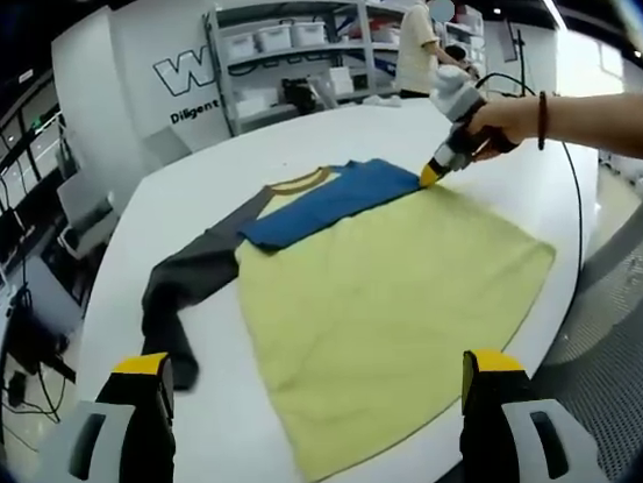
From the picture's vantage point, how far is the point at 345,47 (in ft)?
6.120

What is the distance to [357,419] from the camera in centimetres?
14.5

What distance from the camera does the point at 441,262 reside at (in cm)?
25.2

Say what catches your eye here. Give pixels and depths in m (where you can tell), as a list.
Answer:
- table (233, 480)
- garment (384, 305): 0.223 m

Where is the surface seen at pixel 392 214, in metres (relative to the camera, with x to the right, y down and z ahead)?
(0.099, -0.038, 0.335)

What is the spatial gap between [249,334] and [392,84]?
3.224 m

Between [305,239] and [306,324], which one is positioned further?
[305,239]

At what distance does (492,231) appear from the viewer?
27.7cm

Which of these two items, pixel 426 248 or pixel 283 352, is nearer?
pixel 283 352

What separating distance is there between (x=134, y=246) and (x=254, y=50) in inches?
82.29

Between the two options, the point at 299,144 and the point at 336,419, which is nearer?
the point at 336,419

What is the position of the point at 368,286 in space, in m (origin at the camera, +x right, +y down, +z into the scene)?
(0.047, 0.046, 0.244)

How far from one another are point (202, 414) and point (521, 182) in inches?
24.25

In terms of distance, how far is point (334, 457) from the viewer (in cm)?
12.3

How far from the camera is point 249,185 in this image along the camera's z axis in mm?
501

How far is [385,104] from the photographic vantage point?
42.55 inches

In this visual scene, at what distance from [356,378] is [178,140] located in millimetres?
2264

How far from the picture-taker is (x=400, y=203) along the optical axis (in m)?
0.356
